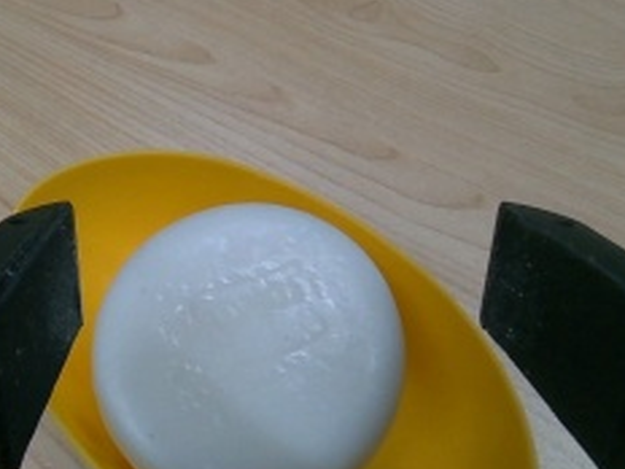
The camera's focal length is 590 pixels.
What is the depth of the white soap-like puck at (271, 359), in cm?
11.5
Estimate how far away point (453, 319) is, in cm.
12.3
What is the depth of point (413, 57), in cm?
22.9
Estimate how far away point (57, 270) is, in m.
0.087
